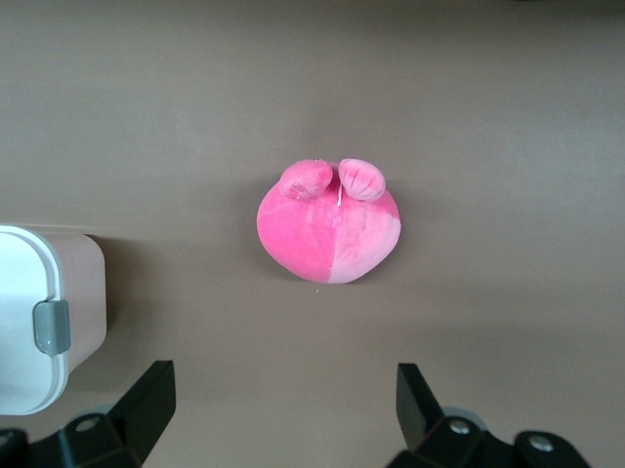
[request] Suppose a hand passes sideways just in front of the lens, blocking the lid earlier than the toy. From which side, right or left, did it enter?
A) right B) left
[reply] B)
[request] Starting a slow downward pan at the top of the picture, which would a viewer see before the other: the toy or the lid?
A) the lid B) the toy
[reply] B)
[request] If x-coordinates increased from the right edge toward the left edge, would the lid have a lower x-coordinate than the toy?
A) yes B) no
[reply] B)
